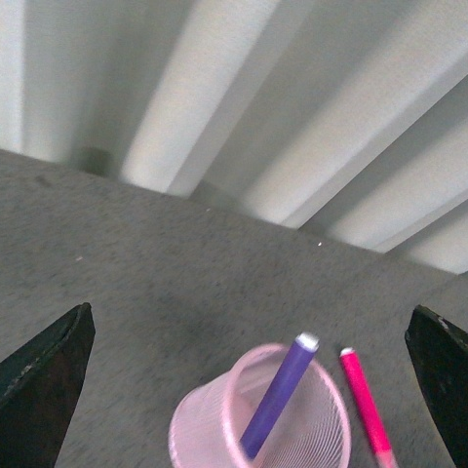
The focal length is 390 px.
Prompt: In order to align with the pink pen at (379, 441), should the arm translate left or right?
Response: Right

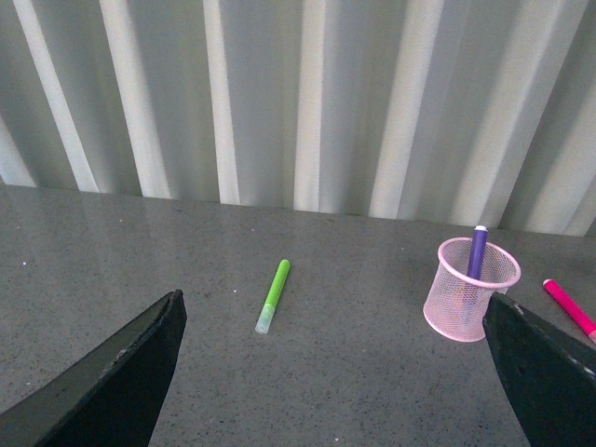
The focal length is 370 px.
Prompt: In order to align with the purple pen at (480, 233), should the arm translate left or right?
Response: Right

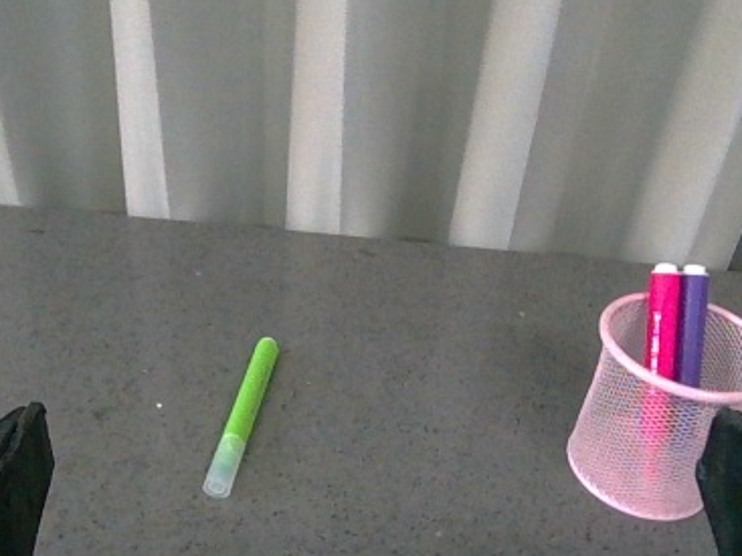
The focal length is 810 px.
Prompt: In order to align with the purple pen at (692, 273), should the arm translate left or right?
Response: Right

